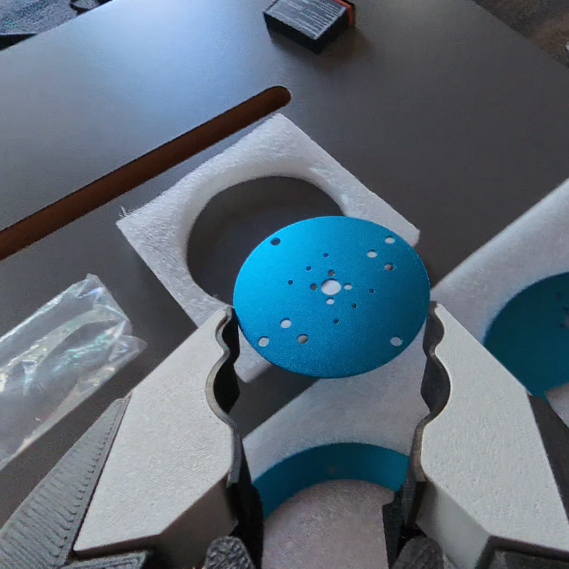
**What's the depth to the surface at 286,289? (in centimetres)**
The surface at 286,289 is at a depth of 15.7 centimetres.

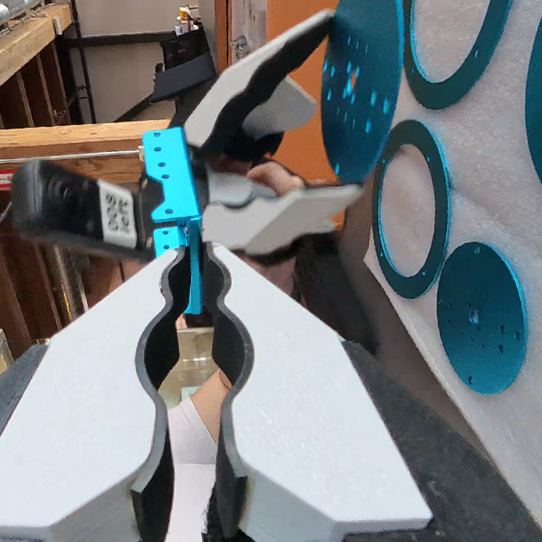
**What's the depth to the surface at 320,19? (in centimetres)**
The surface at 320,19 is at a depth of 22.5 centimetres.

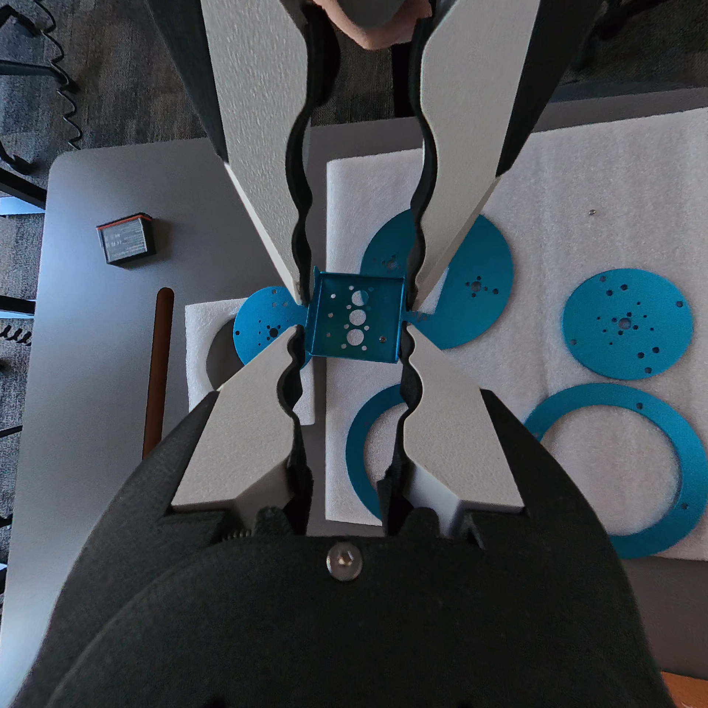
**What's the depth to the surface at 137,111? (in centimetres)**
The surface at 137,111 is at a depth of 117.3 centimetres.

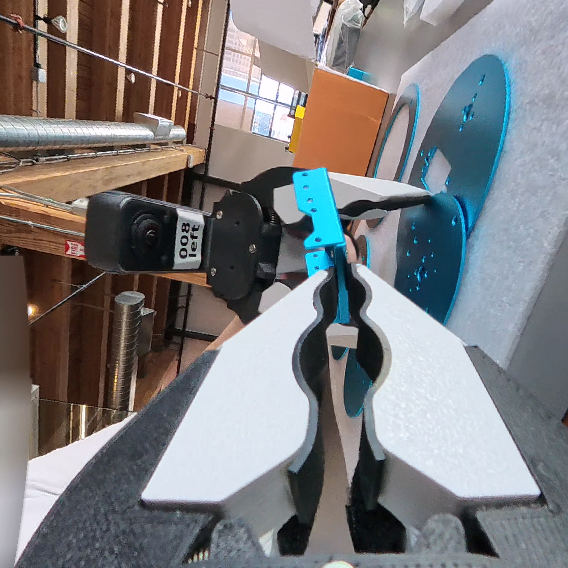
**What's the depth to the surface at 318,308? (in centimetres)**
The surface at 318,308 is at a depth of 10.8 centimetres.

